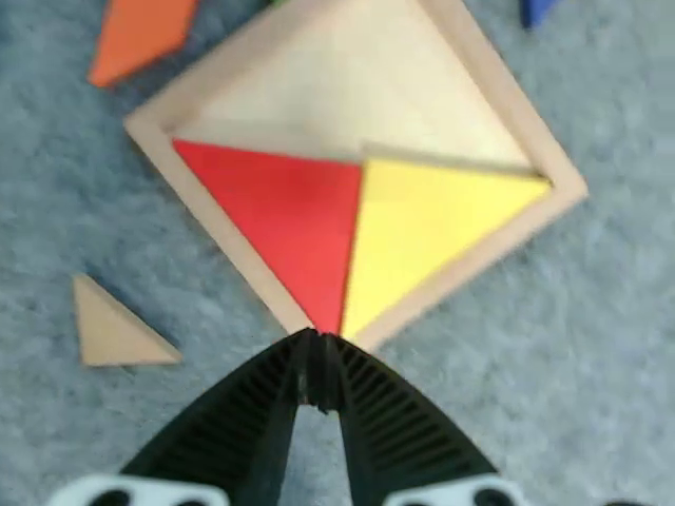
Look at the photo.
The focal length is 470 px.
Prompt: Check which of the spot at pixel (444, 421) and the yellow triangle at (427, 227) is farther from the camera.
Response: the yellow triangle at (427, 227)

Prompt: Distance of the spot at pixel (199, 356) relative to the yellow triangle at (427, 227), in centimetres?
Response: 9.9cm

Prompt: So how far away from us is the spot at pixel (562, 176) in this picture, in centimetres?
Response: 17.3cm

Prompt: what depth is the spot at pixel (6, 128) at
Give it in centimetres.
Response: 17.3cm

